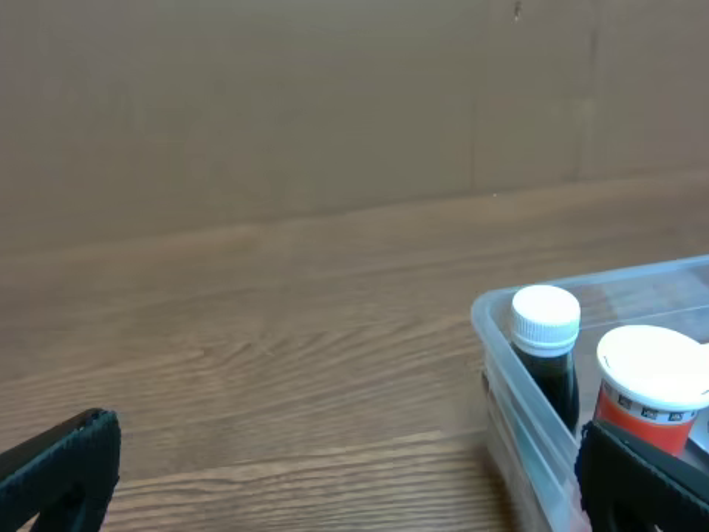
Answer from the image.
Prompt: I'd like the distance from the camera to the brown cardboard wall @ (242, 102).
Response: In camera coordinates, the brown cardboard wall @ (242, 102) has a depth of 54.8cm.

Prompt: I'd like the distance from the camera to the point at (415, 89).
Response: In camera coordinates, the point at (415, 89) has a depth of 56.6cm.

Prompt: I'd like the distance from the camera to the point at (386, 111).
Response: In camera coordinates, the point at (386, 111) has a depth of 57.4cm.

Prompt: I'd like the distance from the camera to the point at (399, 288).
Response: In camera coordinates, the point at (399, 288) has a depth of 45.0cm.

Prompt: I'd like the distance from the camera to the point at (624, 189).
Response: In camera coordinates, the point at (624, 189) has a depth of 60.5cm.

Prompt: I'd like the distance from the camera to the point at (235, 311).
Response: In camera coordinates, the point at (235, 311) has a depth of 43.9cm.

